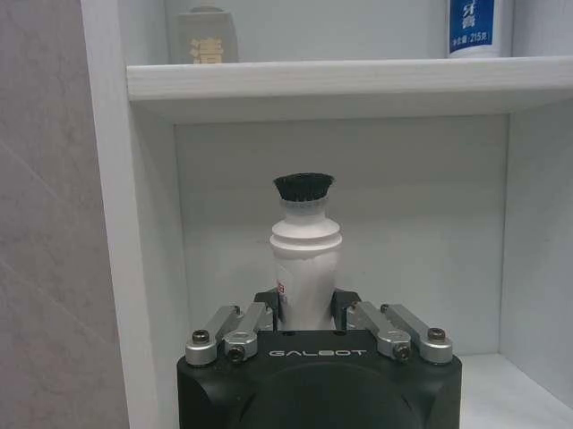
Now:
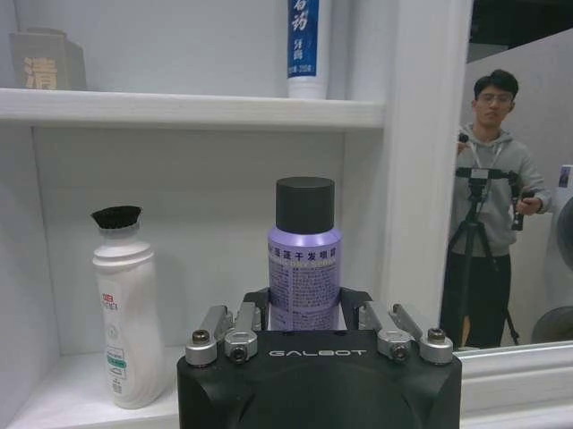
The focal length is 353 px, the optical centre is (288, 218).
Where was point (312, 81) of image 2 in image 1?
[485, 51]
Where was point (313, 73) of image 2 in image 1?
[489, 41]
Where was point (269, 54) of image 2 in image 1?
[432, 27]
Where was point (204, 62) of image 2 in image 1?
[360, 40]
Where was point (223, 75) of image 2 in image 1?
[380, 54]
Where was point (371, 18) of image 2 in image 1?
out of view
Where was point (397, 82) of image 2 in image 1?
out of view
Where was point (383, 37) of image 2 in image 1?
out of view
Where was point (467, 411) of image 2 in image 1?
out of view
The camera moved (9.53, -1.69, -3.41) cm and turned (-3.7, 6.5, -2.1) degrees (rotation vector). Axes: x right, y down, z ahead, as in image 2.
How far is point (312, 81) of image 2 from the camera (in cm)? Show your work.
Match in image 1: (485, 51)
Lens distortion: small
Without the rotation = (485, 51) rotated by (3.7, -6.5, 2.1) degrees = (447, 39)
Parallax in x = 447 - 312 = 135 px
Pixels from centre = 447 - 288 = 159 px
Depth = (focal length · move right - pixels from centre · move ahead) / parallax = (353 · 9.53 - 159 · (-3.41)) / 135 = (3364.09 - (-542.19)) / 135 = 3906.28 / 135 = 28.9 cm
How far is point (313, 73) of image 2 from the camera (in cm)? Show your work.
Match in image 1: (489, 41)
Lens distortion: small
Without the rotation = (489, 41) rotated by (3.7, -6.5, 2.1) degrees = (451, 29)
Parallax in x = 451 - 313 = 138 px
Pixels from centre = 451 - 288 = 163 px
Depth = (focal length · move right - pixels from centre · move ahead) / parallax = (353 · 9.53 - 163 · (-3.41)) / 138 = (3364.09 - (-555.83)) / 138 = 3919.92 / 138 = 28.4 cm
